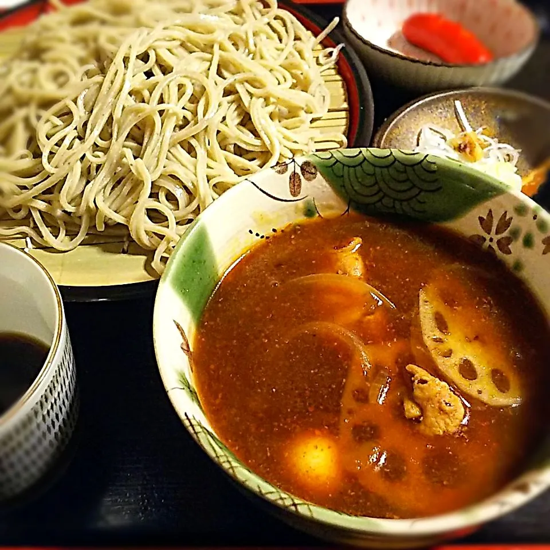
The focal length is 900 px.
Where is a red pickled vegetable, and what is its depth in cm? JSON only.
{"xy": [445, 39], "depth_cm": 49.0}
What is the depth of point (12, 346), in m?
0.361
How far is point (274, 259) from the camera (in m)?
0.359
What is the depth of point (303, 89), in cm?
45.5
